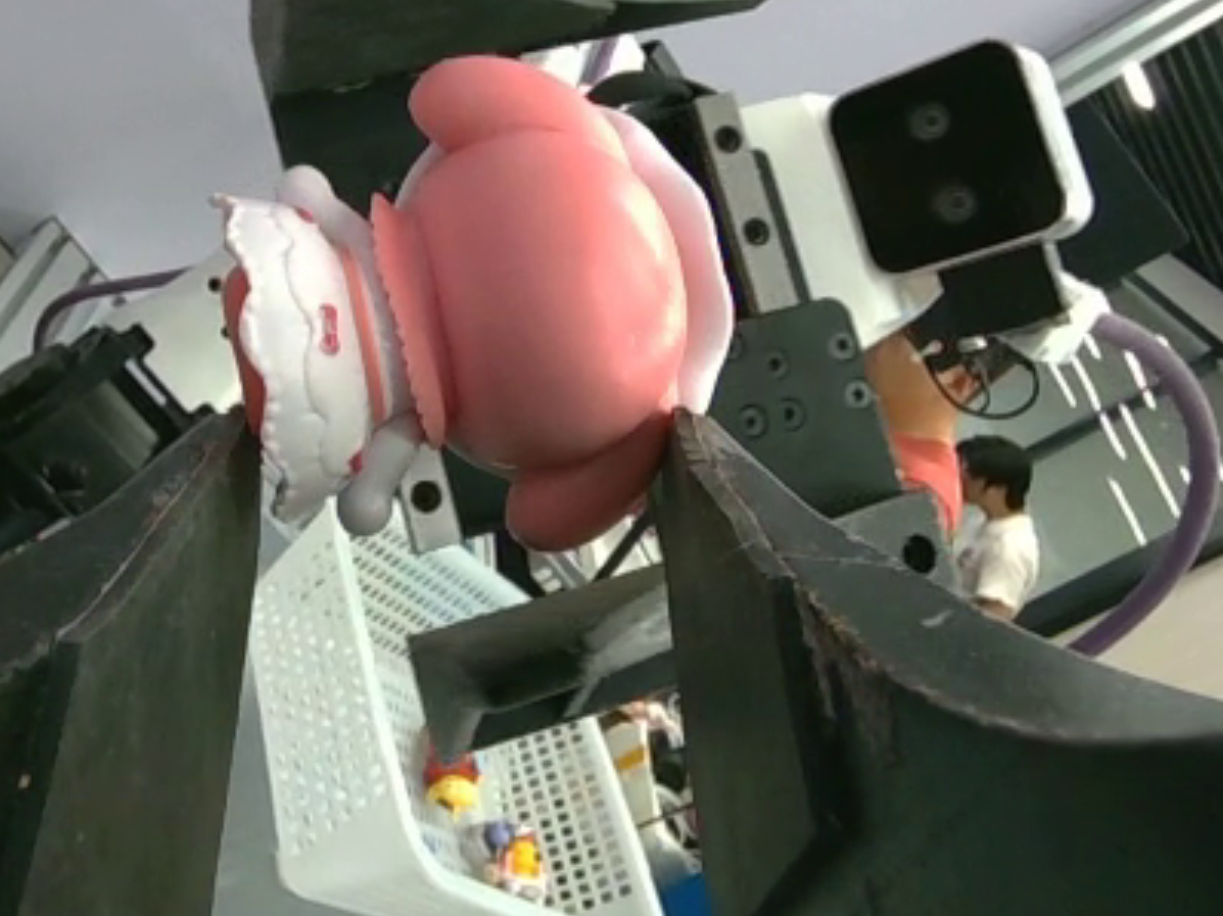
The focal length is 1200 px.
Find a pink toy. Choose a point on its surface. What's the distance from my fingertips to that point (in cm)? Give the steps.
Where the fingertips would meet: pixel (458, 441), depth ≈ 14.9 cm
Pink toy: pixel (528, 314), depth ≈ 13.2 cm
Forward = object depth − fingertip depth = 13.2 − 14.9 = -1.7 cm
Right of the fingertips ≈ 0.8 cm
Down from the fingertips ≈ -1.6 cm
Distance = √(forward² + right² + down²) = √((-1.7)² + 0.8² + (-1.6)²) = 2.5 cm
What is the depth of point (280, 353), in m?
0.130
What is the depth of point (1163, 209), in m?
0.910
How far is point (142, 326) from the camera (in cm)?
52.6
